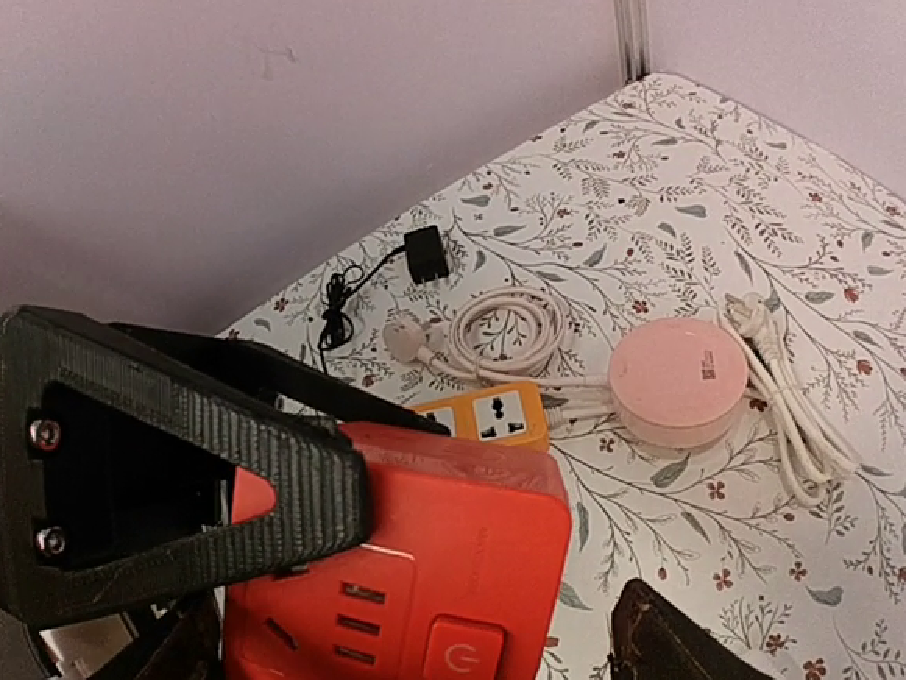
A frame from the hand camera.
Would a small leftward step of the gripper, as seen by the wrist camera, shrink its side-to-side gap to the pink round hub?
a. yes b. no
Answer: b
Picture this frame reflected across its vertical center line. On which side of the cube @ (440,580), right or left, does the pink round hub land?
a. right b. left
Answer: b
A rangefinder aimed at the cube @ (440,580) accidentally measured the pink round hub instead. Is the resulting reading for the cube @ (440,580) too low or too high?
a. too low b. too high
Answer: b
Viewed upside down, would the cube @ (440,580) look lower in the photo than the pink round hub?
a. no b. yes
Answer: a
